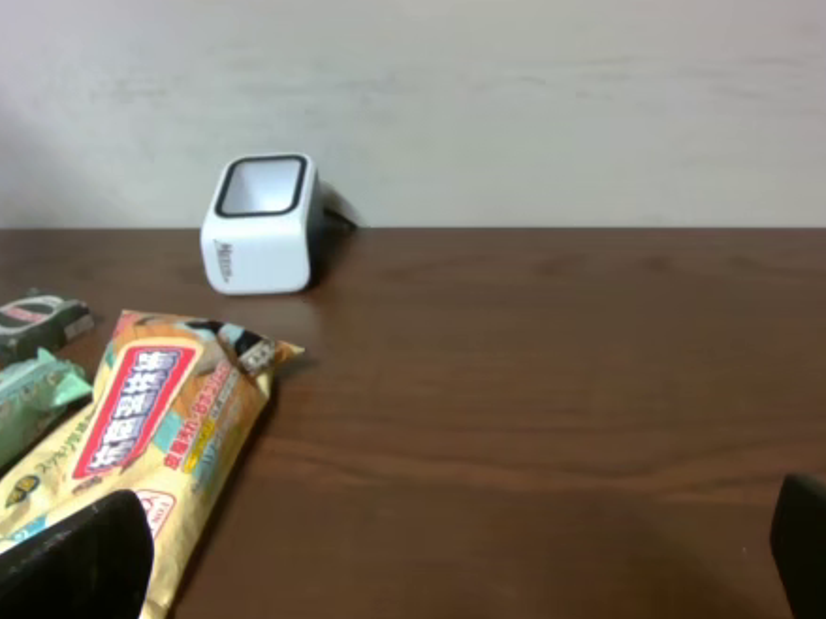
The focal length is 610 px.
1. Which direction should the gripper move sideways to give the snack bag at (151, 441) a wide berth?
right
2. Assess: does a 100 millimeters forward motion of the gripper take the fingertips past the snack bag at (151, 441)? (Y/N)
N
